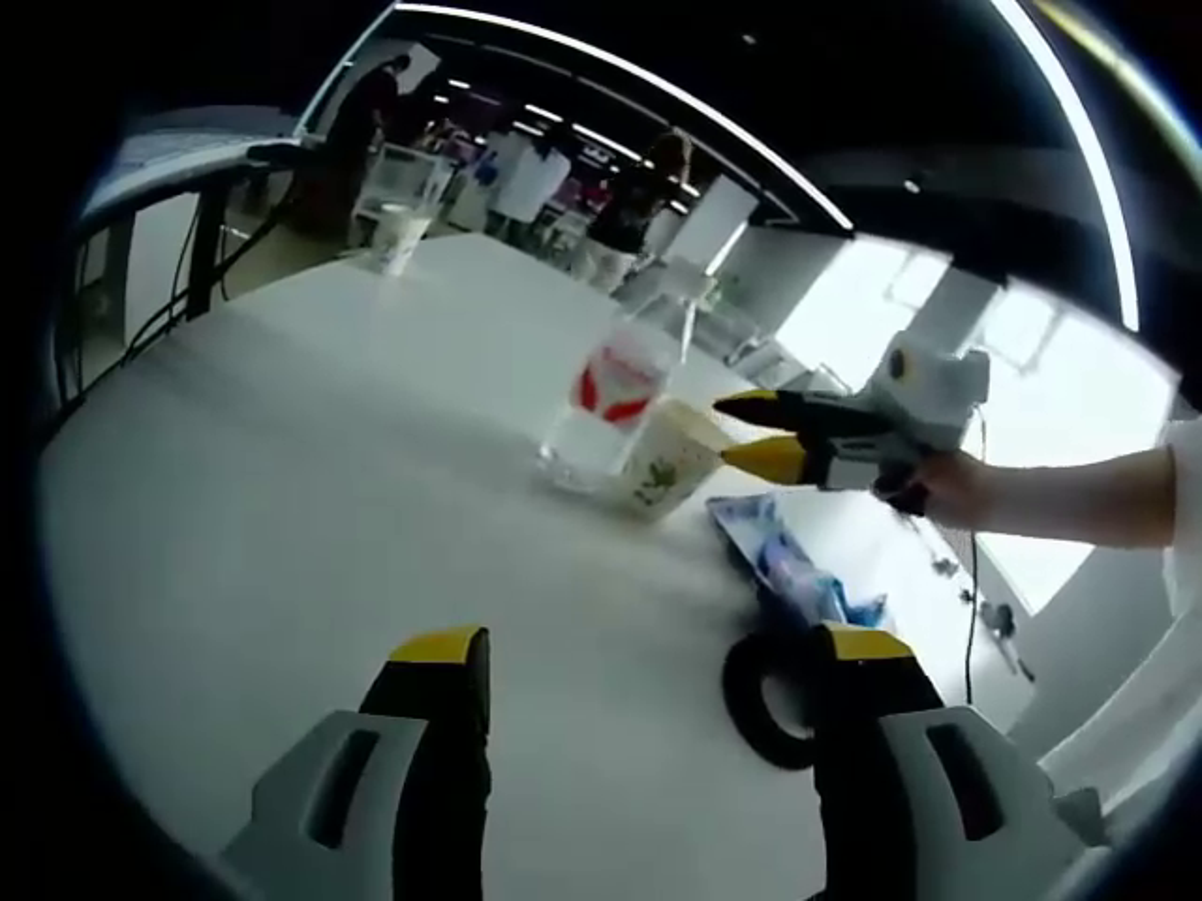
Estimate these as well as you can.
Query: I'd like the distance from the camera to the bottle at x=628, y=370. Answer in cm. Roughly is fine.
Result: The bottle at x=628, y=370 sits about 24cm away.
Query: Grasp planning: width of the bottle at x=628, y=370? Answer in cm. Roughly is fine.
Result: About 5cm, judging by the image.
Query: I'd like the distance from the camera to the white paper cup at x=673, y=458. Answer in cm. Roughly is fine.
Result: It's roughly 28cm from the lens.
